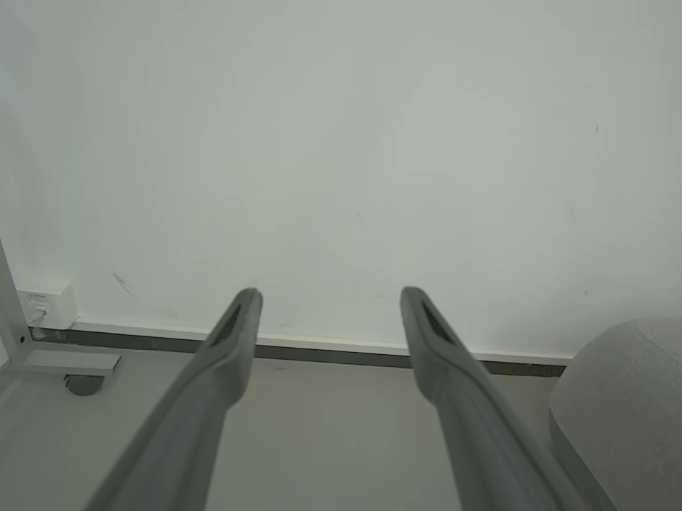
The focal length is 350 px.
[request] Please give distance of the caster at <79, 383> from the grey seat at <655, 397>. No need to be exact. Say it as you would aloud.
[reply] Ninety-four centimetres
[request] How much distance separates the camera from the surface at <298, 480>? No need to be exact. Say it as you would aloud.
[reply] Fifty-six centimetres
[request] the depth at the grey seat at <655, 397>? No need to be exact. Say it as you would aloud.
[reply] Forty-eight centimetres
